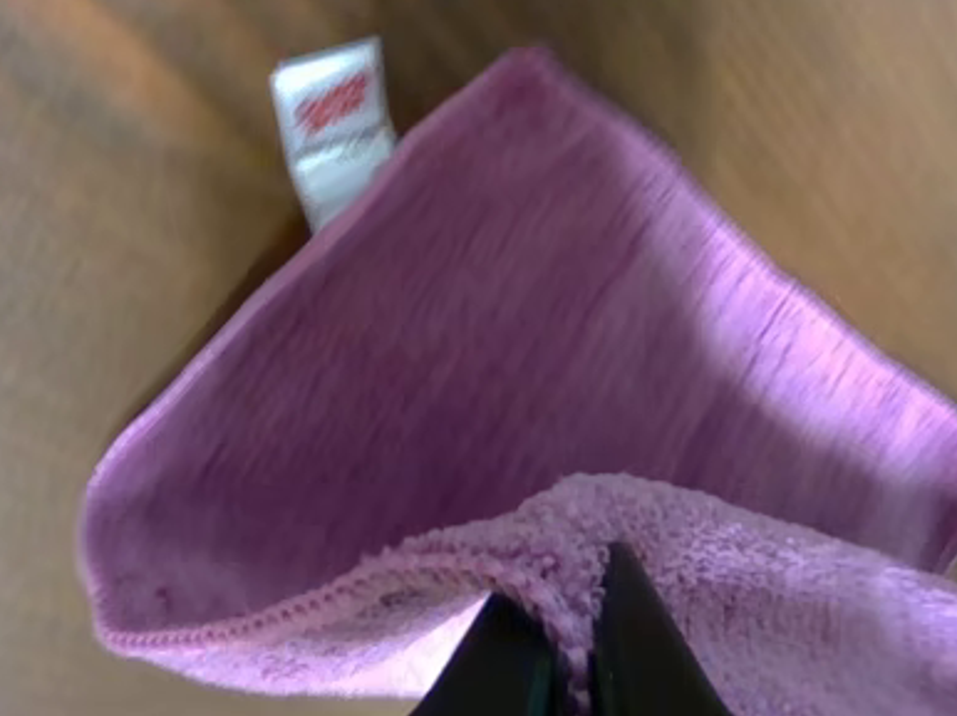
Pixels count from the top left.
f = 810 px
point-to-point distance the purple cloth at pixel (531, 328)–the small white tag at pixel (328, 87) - 7.2 centimetres
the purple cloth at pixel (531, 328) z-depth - 19.6 centimetres
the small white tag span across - 2.2 centimetres
